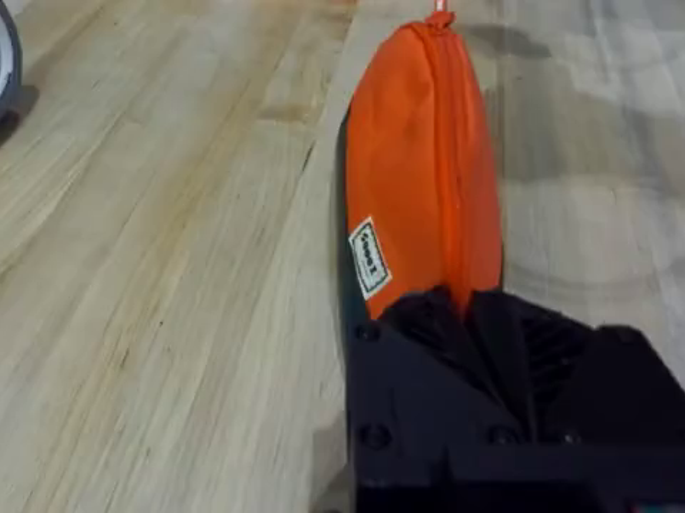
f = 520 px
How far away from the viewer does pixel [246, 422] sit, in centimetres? about 24.1 cm
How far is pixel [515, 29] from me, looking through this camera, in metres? about 0.483 m
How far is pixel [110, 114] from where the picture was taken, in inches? about 14.5 in
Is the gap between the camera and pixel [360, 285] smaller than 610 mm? yes
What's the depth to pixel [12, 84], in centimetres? about 33.8 cm
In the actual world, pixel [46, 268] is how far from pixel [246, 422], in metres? about 0.144 m
